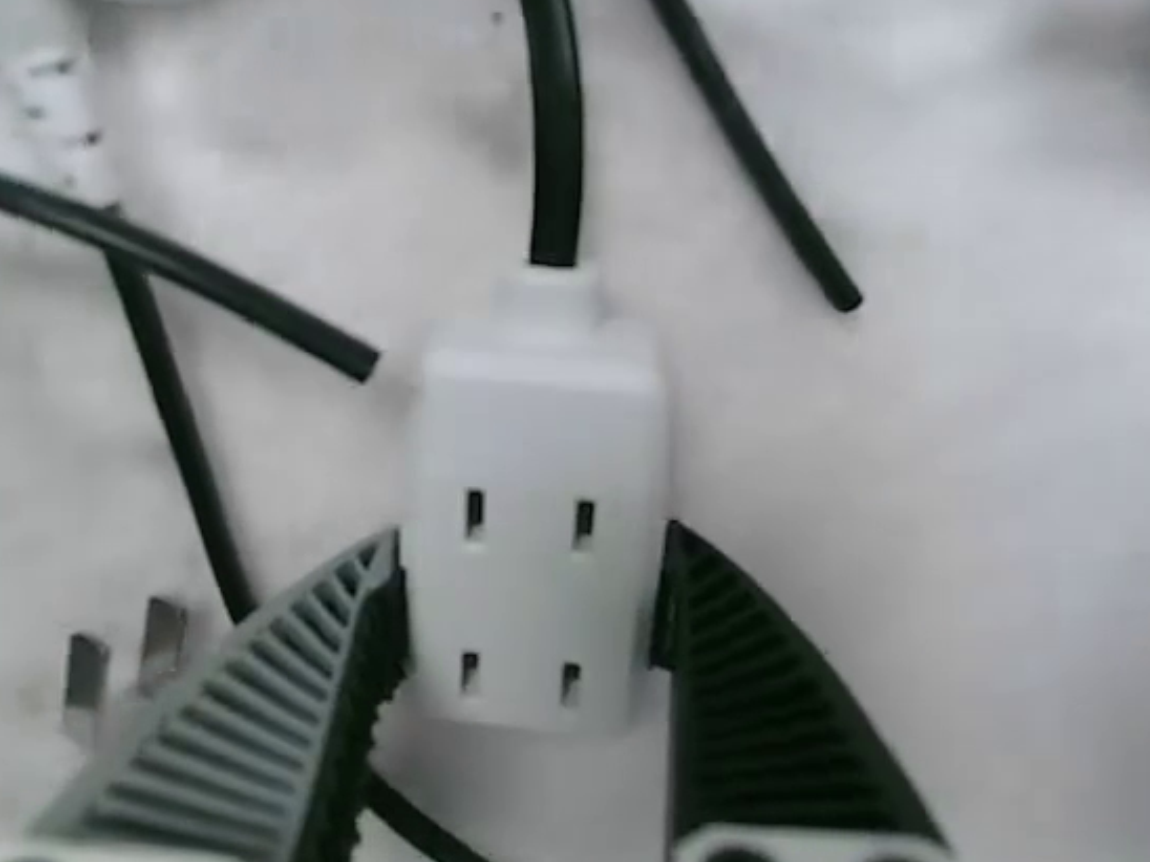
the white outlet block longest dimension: 0.055 meters
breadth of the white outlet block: 0.028 meters
